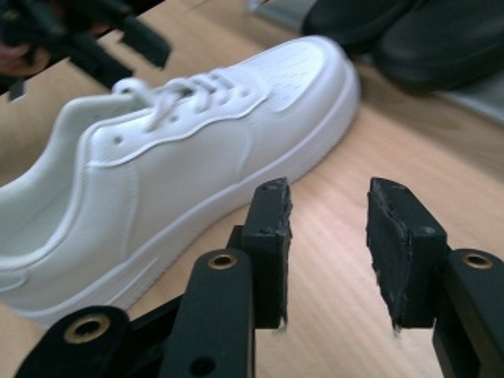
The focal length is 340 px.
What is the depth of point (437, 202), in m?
0.218
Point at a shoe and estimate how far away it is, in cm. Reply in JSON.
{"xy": [159, 156], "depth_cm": 18.3}
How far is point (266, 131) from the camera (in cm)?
21.7
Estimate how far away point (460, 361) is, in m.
0.066
